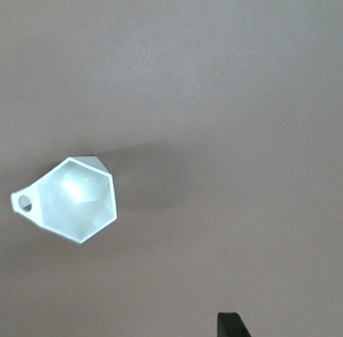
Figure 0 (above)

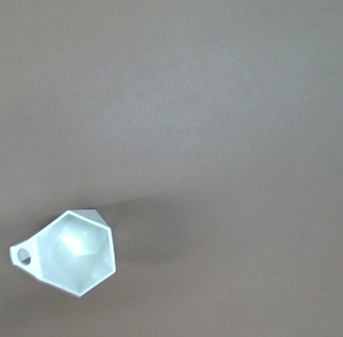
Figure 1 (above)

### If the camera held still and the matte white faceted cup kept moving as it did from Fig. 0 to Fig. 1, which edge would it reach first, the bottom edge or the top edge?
The bottom edge

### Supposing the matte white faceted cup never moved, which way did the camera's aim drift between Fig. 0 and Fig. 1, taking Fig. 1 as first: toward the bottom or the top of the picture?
The bottom

